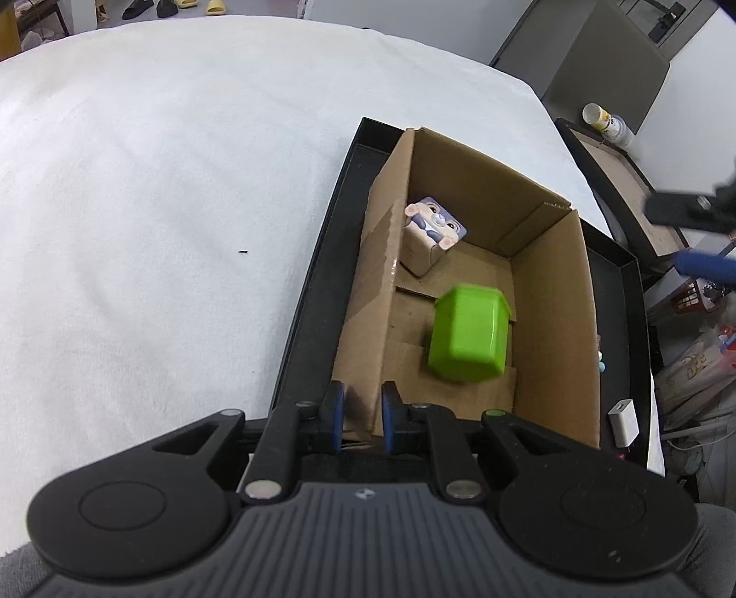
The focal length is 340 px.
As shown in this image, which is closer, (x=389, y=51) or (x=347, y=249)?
(x=347, y=249)

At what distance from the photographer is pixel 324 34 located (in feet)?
1.37

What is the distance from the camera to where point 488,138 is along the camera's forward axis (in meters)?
0.41

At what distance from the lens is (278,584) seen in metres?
0.04

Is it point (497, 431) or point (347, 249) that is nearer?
point (497, 431)

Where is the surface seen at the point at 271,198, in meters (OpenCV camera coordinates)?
(-0.078, -0.090, 0.268)

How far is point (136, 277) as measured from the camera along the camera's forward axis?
0.21 m

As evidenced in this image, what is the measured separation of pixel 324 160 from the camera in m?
0.30

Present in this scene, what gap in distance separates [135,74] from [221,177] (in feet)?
0.84

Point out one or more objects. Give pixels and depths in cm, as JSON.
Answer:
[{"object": "cardboard box", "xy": [551, 331], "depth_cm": 23.4}, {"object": "green hexagonal container", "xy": [468, 338], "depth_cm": 20.1}]

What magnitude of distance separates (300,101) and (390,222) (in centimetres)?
26.6

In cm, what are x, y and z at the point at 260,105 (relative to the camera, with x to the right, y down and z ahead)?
(-11.4, -22.0, 31.3)

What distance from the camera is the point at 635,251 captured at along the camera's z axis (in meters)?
0.46

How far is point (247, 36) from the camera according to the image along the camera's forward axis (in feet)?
1.21

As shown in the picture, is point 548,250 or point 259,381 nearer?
point 259,381

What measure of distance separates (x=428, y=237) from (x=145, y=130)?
0.974ft

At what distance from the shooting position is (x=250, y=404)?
206 mm

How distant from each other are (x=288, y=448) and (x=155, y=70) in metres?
0.48
